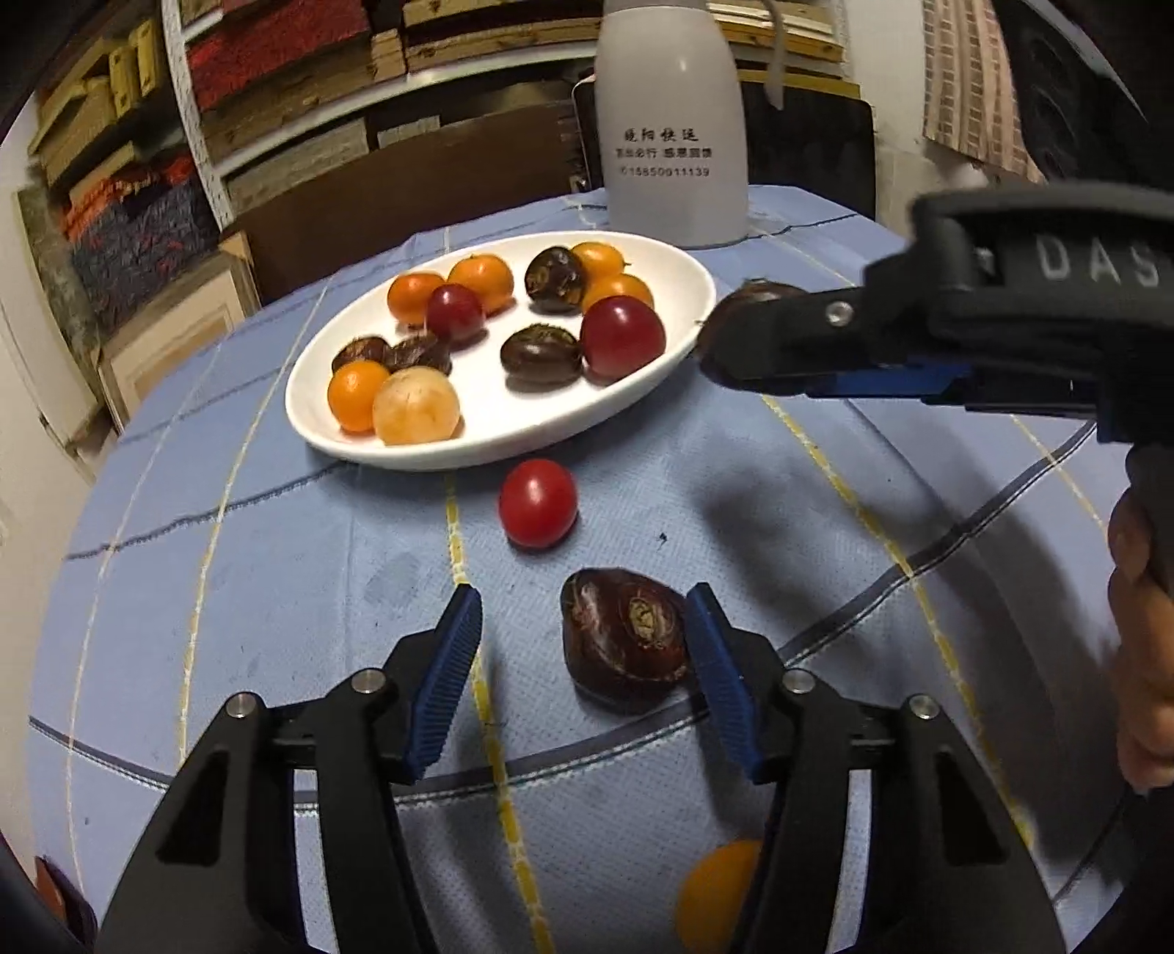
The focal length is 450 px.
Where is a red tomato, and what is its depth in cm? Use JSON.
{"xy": [540, 498], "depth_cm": 15.4}
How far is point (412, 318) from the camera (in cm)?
28.4
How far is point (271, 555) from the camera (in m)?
0.184
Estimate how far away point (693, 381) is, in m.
0.224
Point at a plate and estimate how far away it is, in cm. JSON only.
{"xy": [499, 409], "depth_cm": 21.7}
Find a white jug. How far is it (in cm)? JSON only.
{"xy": [670, 114], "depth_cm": 26.7}
